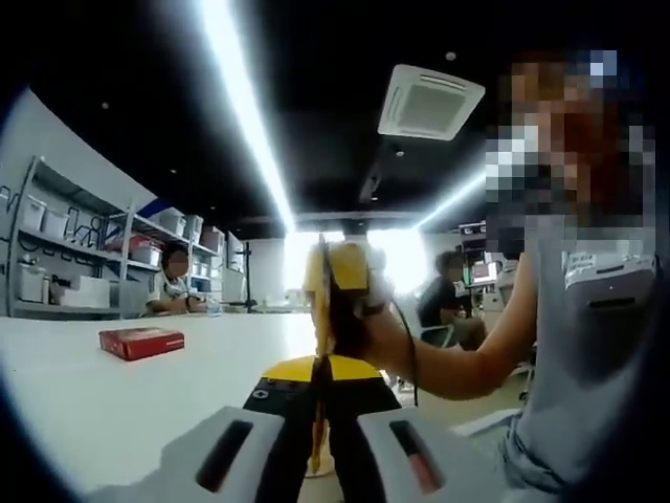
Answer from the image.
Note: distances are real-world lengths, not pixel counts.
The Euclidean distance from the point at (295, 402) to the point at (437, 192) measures 4.44 m.
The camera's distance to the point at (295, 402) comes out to 0.07 m.
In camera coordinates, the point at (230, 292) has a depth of 2.10 m.
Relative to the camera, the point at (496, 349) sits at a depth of 0.23 m.
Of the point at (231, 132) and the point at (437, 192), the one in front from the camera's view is the point at (231, 132).
